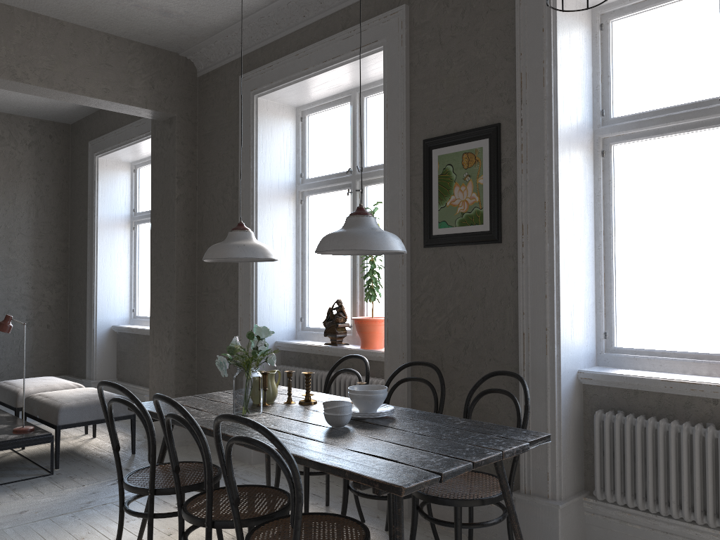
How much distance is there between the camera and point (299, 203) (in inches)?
196

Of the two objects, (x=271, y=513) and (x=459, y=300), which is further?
(x=459, y=300)

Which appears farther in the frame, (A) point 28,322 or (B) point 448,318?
(A) point 28,322

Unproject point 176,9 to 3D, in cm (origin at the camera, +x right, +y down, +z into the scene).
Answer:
(-150, -186, 444)

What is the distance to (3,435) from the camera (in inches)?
171

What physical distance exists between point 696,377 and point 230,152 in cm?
374

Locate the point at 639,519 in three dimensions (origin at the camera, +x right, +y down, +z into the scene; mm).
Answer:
(1153, 1141, 2843)

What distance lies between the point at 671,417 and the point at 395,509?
1476mm

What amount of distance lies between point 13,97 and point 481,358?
5.86m

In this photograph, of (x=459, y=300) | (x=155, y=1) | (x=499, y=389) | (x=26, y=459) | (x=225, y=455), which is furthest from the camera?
(x=26, y=459)

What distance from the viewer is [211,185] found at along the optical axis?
5.19 meters

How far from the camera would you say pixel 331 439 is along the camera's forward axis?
7.87 ft

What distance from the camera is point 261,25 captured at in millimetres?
4631

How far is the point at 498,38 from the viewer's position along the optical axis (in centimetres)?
322

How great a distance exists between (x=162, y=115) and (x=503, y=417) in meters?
3.85

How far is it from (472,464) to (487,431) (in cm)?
45

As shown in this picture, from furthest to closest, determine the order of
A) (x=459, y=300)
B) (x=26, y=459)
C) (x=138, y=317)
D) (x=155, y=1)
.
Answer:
(x=138, y=317) → (x=26, y=459) → (x=155, y=1) → (x=459, y=300)

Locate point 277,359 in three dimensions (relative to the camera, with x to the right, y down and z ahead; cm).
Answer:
(-85, 69, 482)

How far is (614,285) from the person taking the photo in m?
3.18

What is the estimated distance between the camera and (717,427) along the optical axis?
2.66m

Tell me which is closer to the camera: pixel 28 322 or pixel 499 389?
pixel 499 389

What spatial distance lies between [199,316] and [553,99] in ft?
11.6

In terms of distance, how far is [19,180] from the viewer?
280 inches
